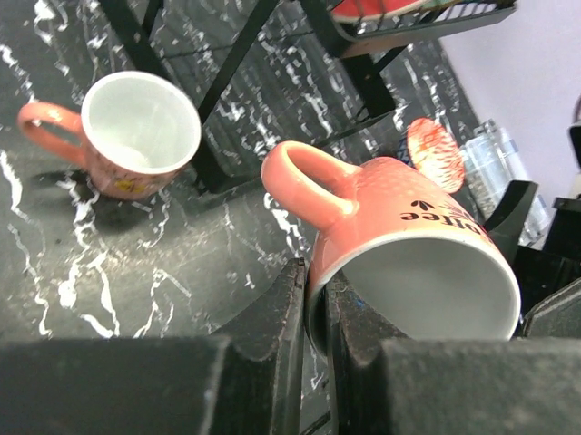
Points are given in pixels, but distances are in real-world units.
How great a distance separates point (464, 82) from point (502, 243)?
60.2 cm

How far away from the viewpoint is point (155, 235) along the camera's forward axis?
1.243 feet

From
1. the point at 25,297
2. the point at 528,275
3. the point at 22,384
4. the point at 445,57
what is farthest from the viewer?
the point at 445,57

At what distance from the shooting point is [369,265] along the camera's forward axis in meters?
0.161

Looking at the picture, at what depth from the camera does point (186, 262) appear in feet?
1.264

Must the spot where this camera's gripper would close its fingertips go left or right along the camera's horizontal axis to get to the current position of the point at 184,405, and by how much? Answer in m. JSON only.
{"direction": "left", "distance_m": 0.018}

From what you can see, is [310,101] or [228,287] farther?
[310,101]

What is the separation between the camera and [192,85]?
44.8 centimetres

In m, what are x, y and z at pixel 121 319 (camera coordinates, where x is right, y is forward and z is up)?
(-0.143, 0.343, -0.087)

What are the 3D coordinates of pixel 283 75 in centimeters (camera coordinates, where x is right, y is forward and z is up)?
(-0.8, 52.3, 18.8)

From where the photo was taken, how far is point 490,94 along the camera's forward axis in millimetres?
755

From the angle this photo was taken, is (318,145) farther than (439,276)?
Yes

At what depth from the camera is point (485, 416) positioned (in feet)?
0.094

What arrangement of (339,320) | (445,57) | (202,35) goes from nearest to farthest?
(339,320), (202,35), (445,57)

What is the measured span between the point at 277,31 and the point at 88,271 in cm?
39.4

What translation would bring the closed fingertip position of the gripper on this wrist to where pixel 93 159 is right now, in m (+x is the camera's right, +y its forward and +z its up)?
(-0.150, 0.143, 0.060)

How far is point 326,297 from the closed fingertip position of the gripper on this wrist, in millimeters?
37

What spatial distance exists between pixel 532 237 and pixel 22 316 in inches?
28.71

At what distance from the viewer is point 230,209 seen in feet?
1.397

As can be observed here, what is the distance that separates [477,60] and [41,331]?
2.699 feet

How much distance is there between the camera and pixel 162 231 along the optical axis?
383 mm

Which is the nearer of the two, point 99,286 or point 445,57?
point 99,286

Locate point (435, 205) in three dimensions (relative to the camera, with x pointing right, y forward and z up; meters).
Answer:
(0.048, 0.126, 0.004)

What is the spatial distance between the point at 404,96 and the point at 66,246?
0.543m

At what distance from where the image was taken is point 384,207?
125 mm

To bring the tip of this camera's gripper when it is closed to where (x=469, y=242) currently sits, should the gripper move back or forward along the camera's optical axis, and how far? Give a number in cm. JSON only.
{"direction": "back", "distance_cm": 4.0}

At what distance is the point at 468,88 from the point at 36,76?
0.734 m
